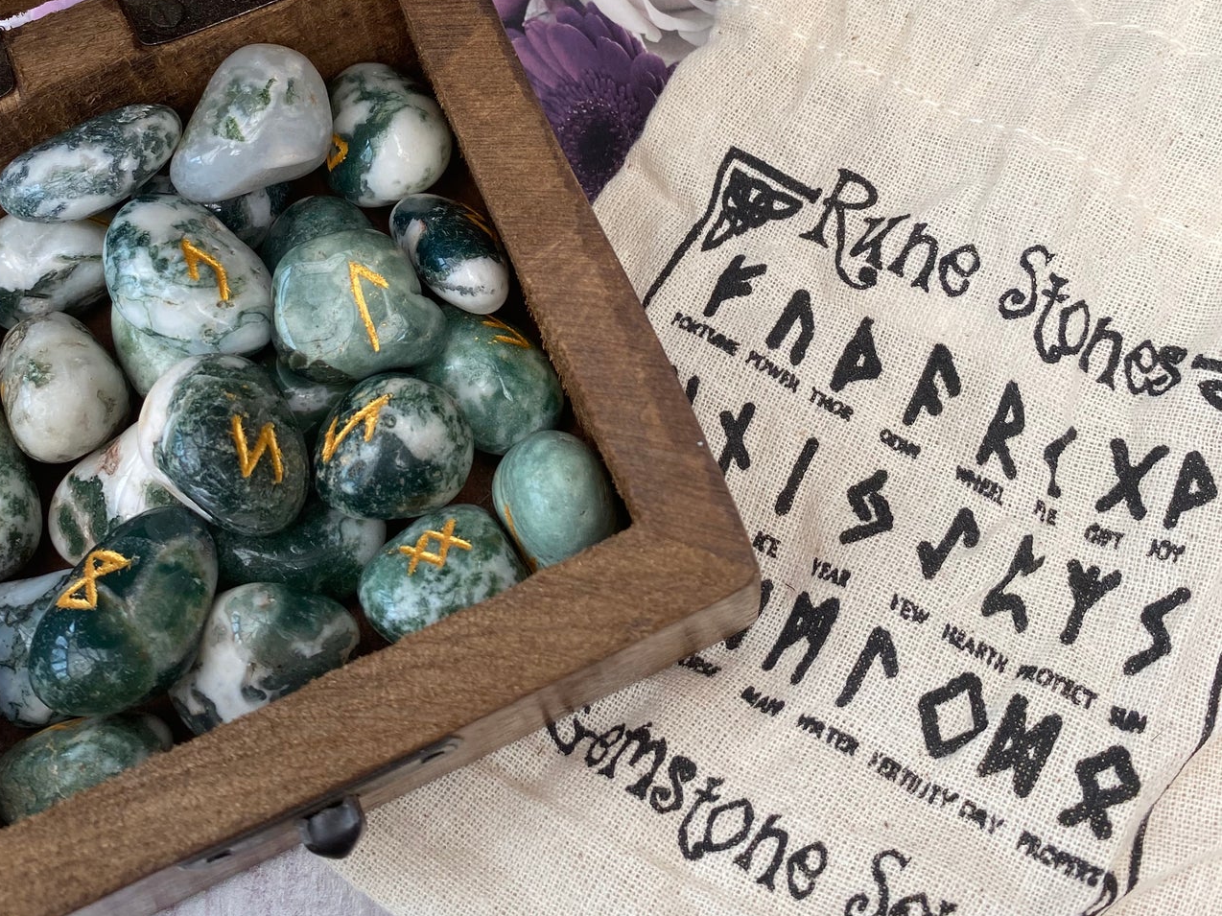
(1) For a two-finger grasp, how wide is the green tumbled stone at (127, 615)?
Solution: That'd be about 0.7 in.
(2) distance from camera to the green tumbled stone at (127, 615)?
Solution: Estimated at 9.4 in.
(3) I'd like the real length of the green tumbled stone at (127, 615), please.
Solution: Somewhere around 1.1 in.
